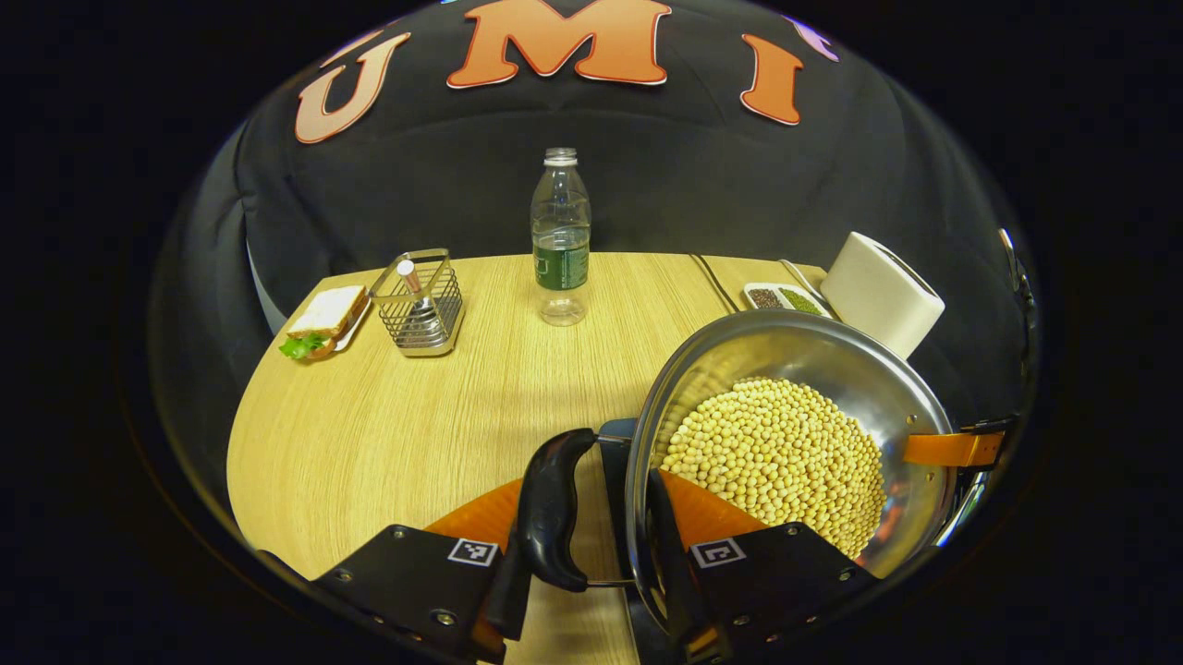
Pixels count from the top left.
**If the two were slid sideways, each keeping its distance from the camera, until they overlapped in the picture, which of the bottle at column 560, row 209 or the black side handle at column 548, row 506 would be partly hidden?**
the bottle

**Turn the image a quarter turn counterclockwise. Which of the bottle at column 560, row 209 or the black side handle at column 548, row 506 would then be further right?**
the black side handle

